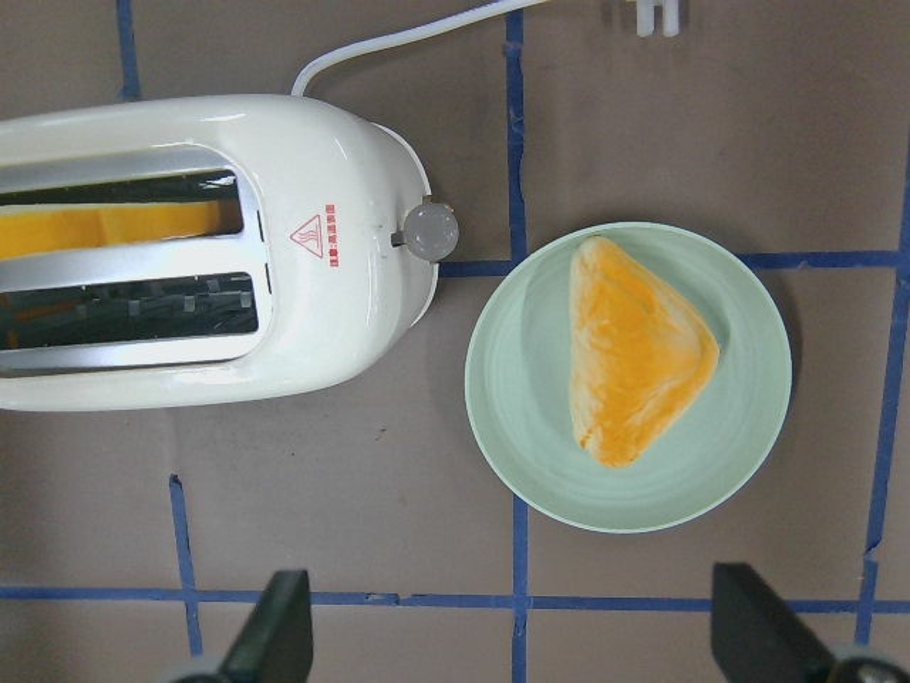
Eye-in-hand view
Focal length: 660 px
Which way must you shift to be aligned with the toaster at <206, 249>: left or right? Left.
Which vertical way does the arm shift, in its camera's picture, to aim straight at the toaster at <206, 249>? Up.
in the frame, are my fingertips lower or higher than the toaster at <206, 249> Lower.
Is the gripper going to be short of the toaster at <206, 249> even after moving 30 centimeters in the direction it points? Nope.
